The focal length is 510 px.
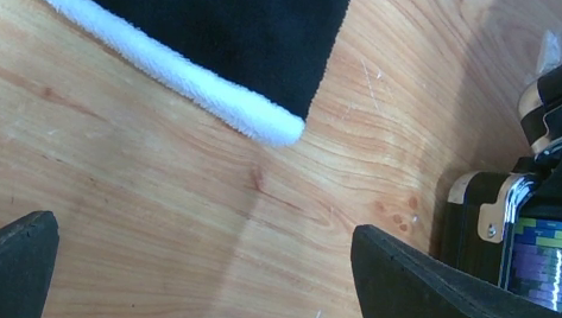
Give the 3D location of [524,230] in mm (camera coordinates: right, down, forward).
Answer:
(93, 28, 213)

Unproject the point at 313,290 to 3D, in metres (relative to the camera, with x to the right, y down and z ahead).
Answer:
(0.011, 0.050, 0.200)

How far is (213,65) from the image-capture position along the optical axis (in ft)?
0.515

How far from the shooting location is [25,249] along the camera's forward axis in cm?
11.7

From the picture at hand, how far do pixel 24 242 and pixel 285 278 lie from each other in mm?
102

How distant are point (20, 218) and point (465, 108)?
7.57 inches

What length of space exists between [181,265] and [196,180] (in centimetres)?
2.9

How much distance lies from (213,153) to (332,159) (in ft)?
0.167

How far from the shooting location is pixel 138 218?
6.30 inches

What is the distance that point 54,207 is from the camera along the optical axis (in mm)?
145

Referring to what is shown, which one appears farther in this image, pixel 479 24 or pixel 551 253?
pixel 479 24

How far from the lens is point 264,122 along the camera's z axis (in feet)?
0.544

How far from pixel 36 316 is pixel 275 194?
0.092 metres

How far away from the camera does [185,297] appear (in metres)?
0.170

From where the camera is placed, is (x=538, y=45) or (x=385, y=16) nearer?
(x=385, y=16)

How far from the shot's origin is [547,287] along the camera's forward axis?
0.682 feet

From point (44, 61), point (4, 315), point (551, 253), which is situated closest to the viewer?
point (4, 315)

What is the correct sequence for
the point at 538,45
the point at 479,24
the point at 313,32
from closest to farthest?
the point at 313,32 → the point at 479,24 → the point at 538,45

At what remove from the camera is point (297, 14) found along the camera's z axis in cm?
17.7

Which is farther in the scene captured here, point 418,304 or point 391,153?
point 391,153

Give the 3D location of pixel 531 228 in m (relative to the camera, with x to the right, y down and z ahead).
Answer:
(0.095, 0.027, 0.211)

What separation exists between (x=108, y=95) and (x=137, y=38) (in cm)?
2.1

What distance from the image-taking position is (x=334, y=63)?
0.201 meters
